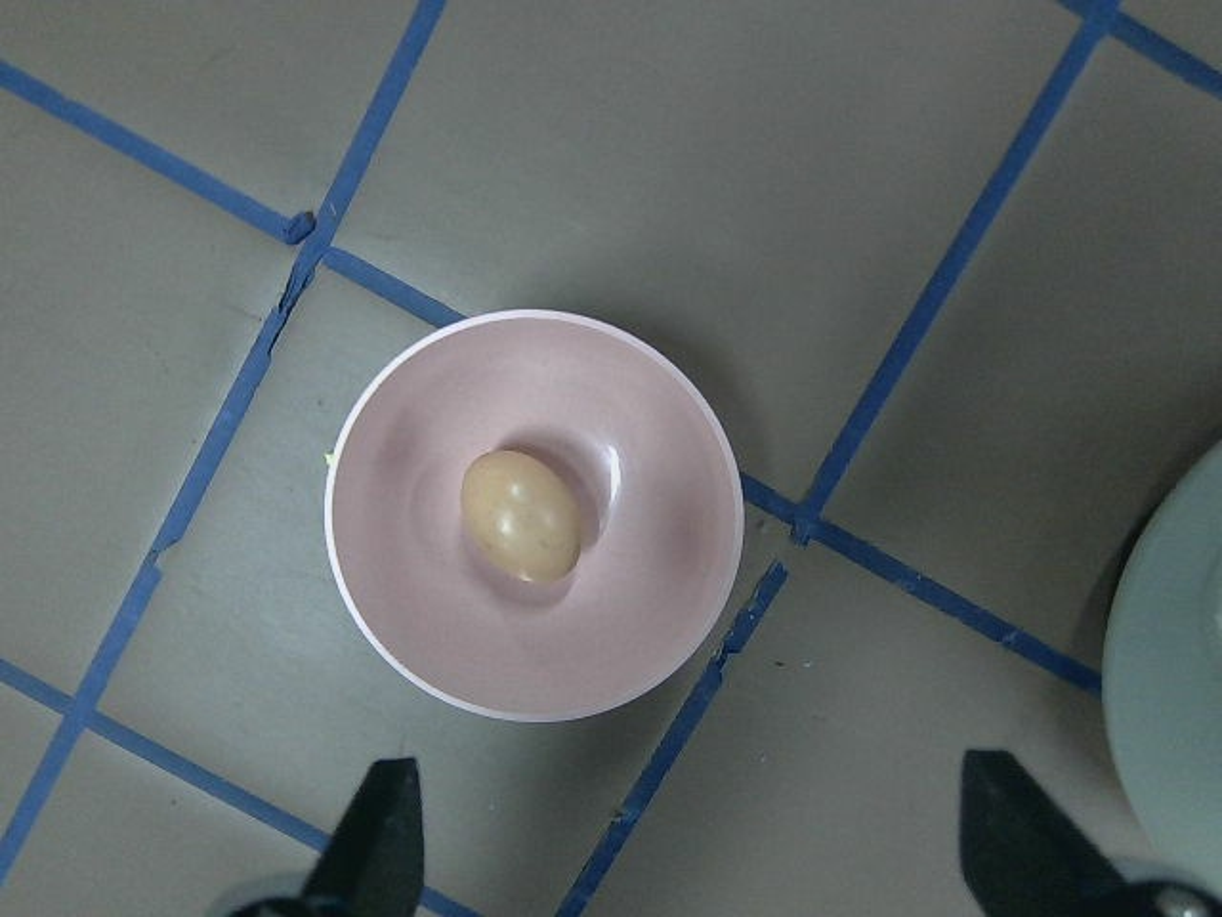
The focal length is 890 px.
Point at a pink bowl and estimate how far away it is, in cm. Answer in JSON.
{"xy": [558, 386], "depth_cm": 36.4}
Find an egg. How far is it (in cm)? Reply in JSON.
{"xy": [520, 511], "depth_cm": 34.7}
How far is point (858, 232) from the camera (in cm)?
36.9
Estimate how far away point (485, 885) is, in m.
0.411
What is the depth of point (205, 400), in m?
0.383
